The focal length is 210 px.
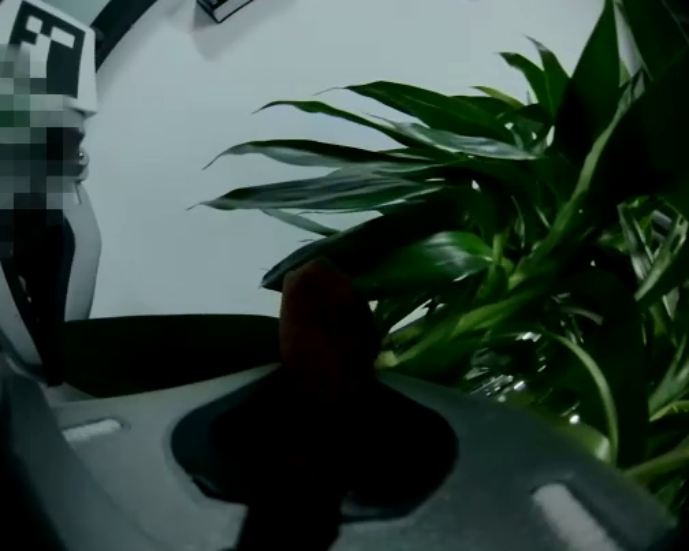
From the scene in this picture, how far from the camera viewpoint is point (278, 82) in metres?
0.262

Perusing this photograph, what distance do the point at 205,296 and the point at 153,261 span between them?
0.152 metres

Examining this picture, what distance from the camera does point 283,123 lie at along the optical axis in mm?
306

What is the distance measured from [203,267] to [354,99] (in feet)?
1.424

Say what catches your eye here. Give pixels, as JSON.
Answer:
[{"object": "reddish-brown cloth", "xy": [326, 308]}]

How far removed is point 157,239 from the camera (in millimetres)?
330

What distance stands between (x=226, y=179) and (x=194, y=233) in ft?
0.400

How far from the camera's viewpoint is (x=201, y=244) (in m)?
0.344

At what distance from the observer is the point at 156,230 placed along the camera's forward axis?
32.2cm

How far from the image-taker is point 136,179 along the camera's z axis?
0.893 feet

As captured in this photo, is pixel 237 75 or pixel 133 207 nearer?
pixel 237 75

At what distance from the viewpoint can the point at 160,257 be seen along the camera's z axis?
0.345m

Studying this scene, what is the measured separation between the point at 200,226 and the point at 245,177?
0.130 meters

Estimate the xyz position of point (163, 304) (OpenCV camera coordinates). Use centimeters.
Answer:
(-41.3, 7.5, 37.1)

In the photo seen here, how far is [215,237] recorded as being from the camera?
34.5 centimetres

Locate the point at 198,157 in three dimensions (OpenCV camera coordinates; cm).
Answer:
(-27.2, -22.1, 29.6)

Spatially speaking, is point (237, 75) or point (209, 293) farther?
point (209, 293)
